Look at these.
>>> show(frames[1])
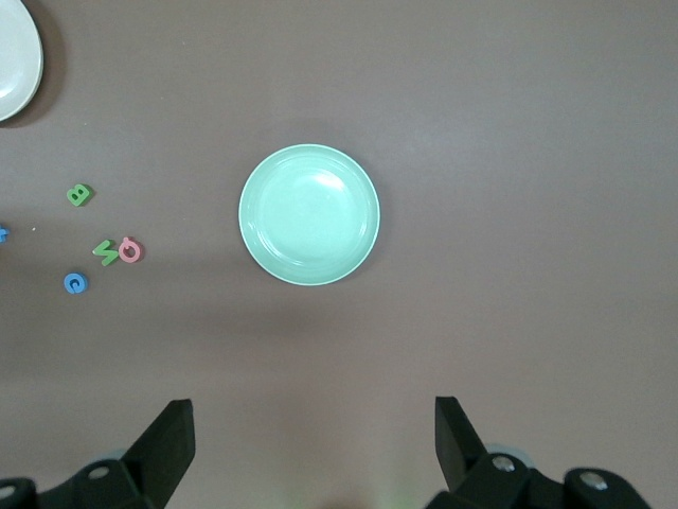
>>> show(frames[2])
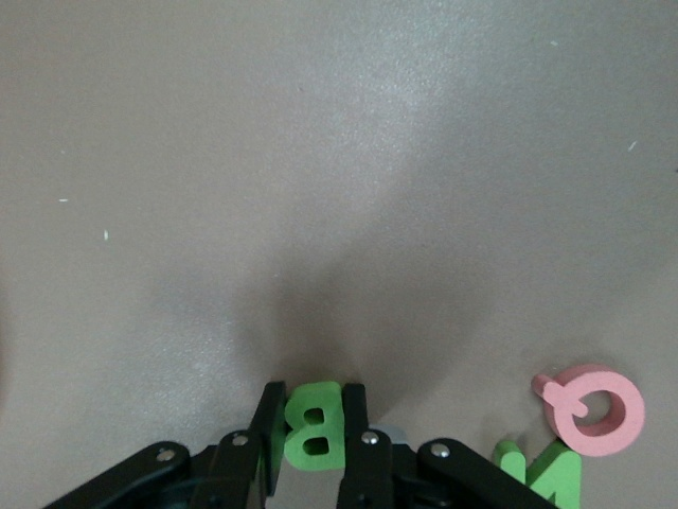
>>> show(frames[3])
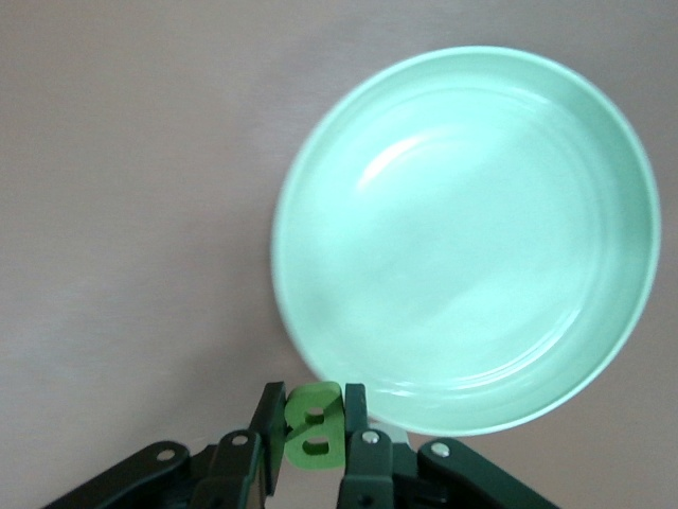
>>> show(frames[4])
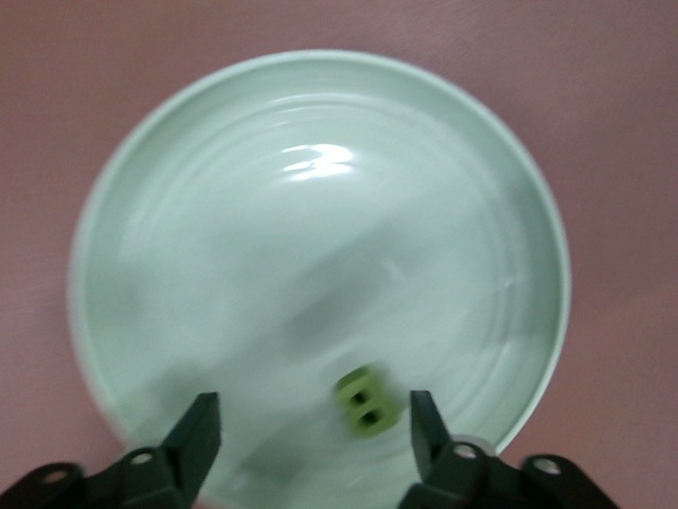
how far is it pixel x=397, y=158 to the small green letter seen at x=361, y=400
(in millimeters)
About 111mm
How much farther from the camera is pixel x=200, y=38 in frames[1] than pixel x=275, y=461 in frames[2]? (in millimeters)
431mm
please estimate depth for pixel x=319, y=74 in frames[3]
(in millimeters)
About 214mm
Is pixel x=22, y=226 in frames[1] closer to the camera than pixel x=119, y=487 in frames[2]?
No
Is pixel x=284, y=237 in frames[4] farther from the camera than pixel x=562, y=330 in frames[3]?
No
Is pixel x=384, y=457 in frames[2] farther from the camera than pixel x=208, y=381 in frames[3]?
No
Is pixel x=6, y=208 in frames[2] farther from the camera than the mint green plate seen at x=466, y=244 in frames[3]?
No
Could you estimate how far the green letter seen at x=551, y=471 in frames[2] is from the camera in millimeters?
About 151mm
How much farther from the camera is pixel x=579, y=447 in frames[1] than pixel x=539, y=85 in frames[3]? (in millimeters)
444mm
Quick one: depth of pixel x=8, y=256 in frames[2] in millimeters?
About 155mm
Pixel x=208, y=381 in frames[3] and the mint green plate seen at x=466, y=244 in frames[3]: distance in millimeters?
About 167mm
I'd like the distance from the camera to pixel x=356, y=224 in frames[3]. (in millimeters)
About 224mm
